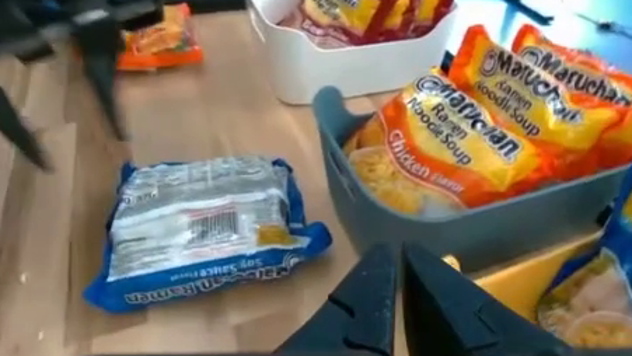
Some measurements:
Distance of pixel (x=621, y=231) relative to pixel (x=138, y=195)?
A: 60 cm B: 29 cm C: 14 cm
B: 29 cm
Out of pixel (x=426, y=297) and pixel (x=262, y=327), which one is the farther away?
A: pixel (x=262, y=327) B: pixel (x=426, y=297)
A: pixel (x=262, y=327)
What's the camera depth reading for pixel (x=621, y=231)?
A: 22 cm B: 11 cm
A: 22 cm
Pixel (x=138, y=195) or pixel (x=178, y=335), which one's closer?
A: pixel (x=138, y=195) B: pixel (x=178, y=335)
B: pixel (x=178, y=335)
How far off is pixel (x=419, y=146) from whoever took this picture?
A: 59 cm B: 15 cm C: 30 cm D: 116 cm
C: 30 cm
